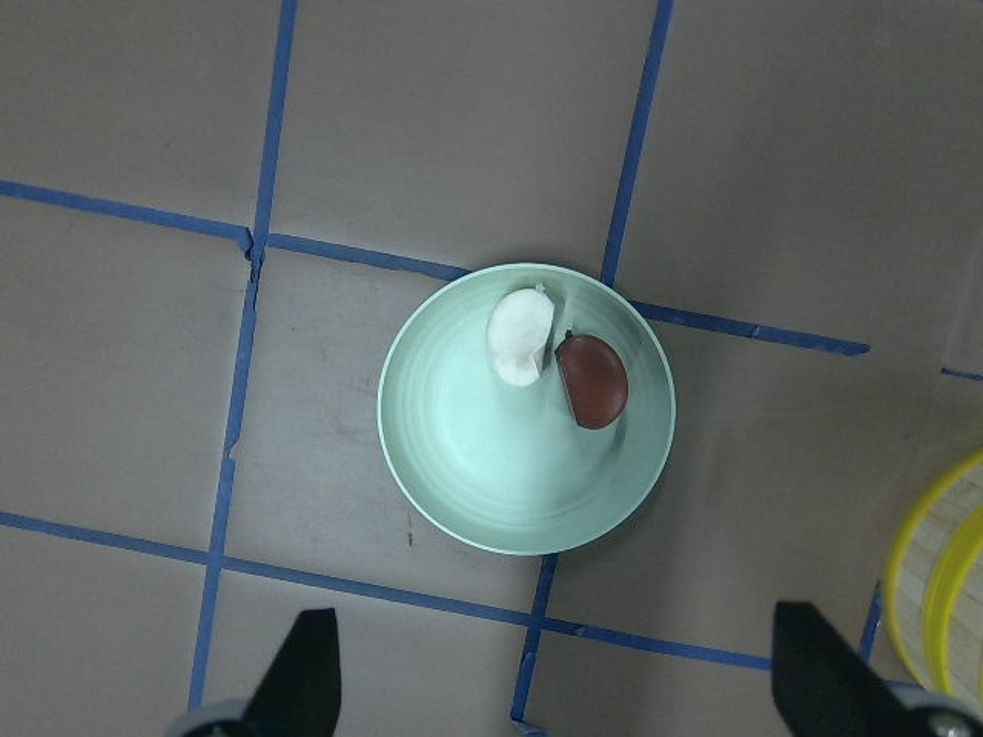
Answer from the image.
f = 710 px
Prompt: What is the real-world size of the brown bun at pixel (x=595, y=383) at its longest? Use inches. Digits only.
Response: 2.4

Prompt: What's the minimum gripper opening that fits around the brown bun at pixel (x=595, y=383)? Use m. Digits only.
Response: 0.040

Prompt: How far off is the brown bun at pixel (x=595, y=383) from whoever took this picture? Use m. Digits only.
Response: 0.459

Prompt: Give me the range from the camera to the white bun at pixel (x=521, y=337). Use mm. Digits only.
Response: 458

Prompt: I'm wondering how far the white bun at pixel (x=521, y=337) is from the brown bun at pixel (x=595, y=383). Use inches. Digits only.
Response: 2.2

